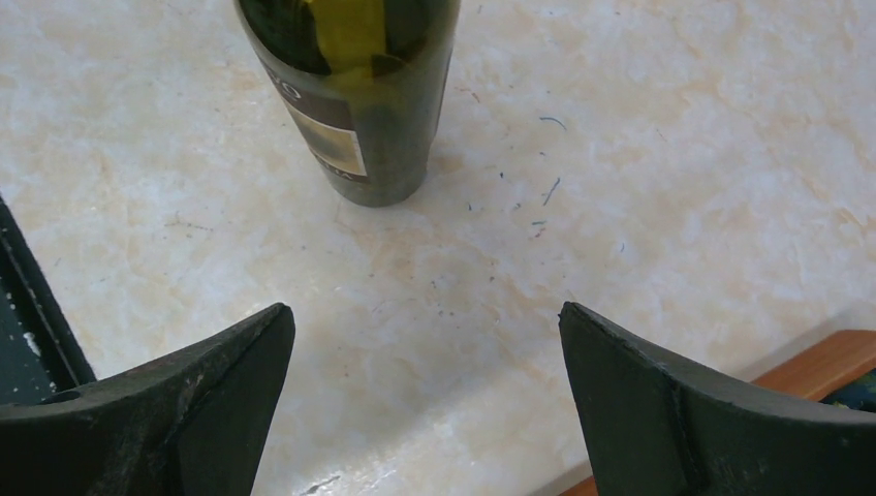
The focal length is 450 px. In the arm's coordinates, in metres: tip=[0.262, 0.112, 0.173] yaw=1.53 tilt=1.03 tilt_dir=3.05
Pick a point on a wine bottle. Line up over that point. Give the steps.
Wine bottle: at (354, 54)
Where the gripper would land: (407, 318)
Offset right in the image ≈ -0.025 m
Offset up in the image ≈ 0.076 m
Image right, in the arm's axes = (cos(yaw), sin(yaw)) = (cos(1.53), sin(1.53)) = (0.041, 0.999)
Image up, in the arm's axes = (-sin(yaw), cos(yaw)) = (-0.999, 0.041)
Move = offset right · image right + offset up · image up = -0.025 · (0.041, 0.999) + 0.076 · (-0.999, 0.041) = (-0.077, -0.022) m
Target = tip + move = (0.262, 0.112) + (-0.077, -0.022) = (0.185, 0.090) m
Length of the move = √((-0.077)² + (-0.022)²) = 0.080 m
Already lined up (within 0.02 m)? 0.080 ≥ 0.02, so no
